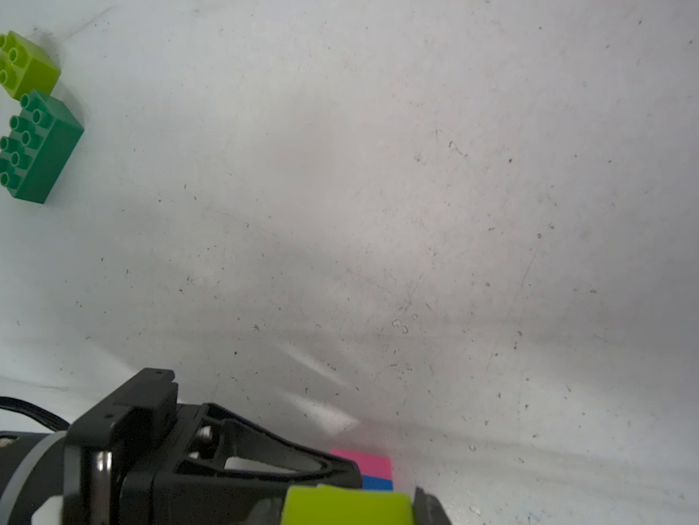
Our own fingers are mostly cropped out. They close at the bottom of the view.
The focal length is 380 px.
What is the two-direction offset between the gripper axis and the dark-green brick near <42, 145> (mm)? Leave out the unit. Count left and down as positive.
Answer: [+204, -66]
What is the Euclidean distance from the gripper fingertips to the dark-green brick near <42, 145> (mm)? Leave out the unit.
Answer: 296
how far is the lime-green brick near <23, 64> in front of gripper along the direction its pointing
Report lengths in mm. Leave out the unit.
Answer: 231
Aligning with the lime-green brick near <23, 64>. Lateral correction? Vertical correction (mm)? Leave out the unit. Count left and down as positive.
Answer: [+220, -112]
